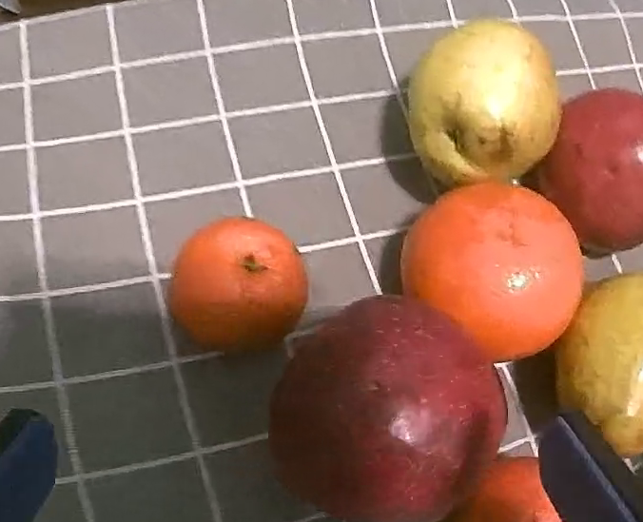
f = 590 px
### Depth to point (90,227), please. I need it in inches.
8.1 inches

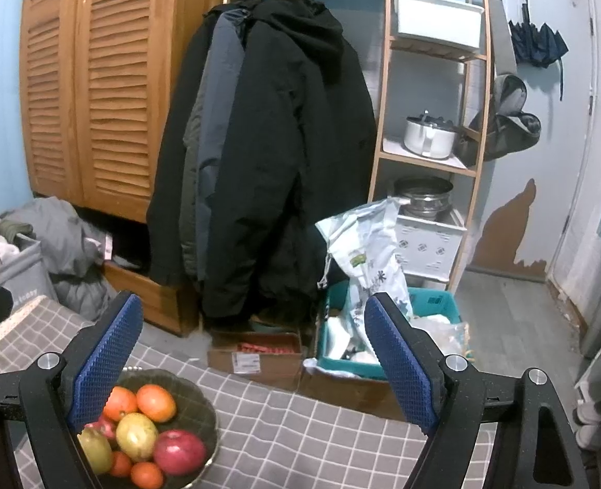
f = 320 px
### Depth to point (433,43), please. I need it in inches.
26.1 inches

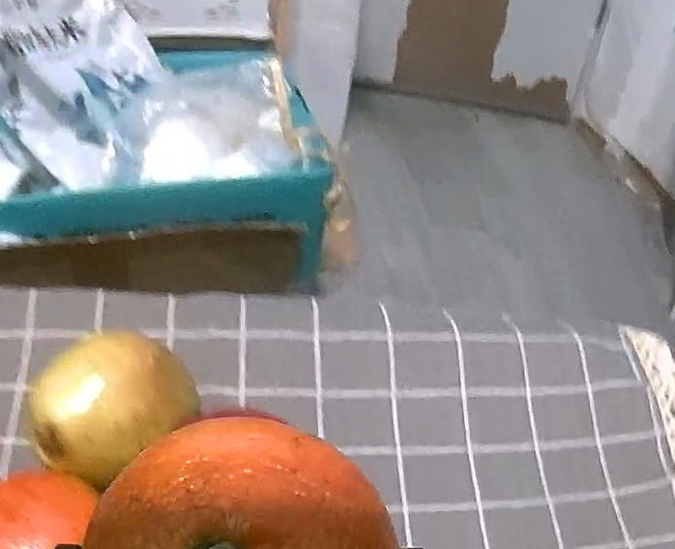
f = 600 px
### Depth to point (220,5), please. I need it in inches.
26.6 inches

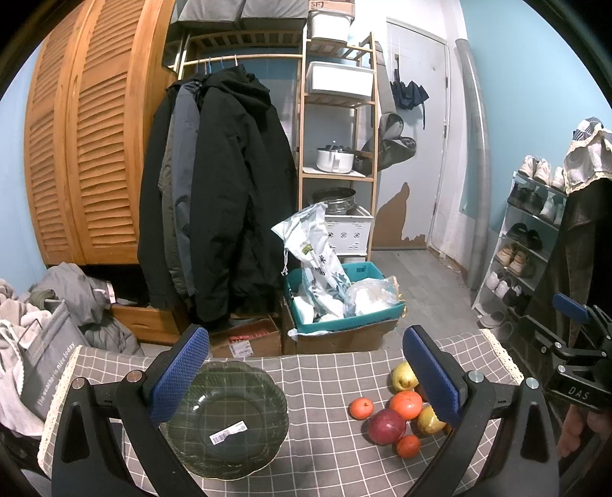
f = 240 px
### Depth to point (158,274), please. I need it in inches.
24.4 inches

